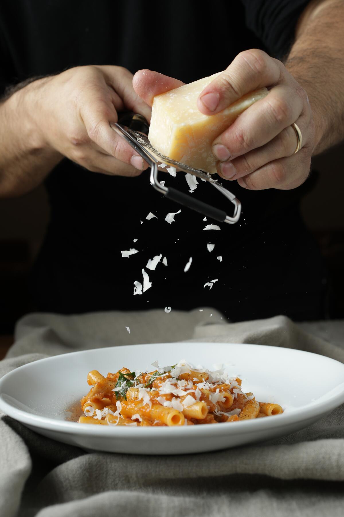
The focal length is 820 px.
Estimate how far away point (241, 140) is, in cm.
55.4
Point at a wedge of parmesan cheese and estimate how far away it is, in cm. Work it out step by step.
Position in the image: (192, 124)
Opposite edges: (151, 143), (267, 89)
Size in the image = sqrt((267 - 151)^2 + (143 - 89)^2) = 128 px
True size: about 8.7 cm
Depth = focal length * true size / size in the image = 820 * 8.7 / 128 = 55.7 cm
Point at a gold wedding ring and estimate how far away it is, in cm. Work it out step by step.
Position in the image: (298, 137)
Opposite edges: (294, 122), (298, 150)
Size in the image = sqrt((298 - 294)^2 + (150 - 122)^2) = 28 px
True size: about 2.0 cm
Depth = focal length * true size / size in the image = 820 * 2.0 / 28 = 58.6 cm
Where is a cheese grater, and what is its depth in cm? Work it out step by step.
Position in the image: (155, 160)
Opposite edges: (118, 122), (232, 223)
Size in the image = sqrt((232 - 118)^2 + (223 - 122)^2) = 152 px
True size: about 9.9 cm
Depth = focal length * true size / size in the image = 820 * 9.9 / 152 = 53.4 cm
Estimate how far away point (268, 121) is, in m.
0.548
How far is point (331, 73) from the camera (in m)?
0.760
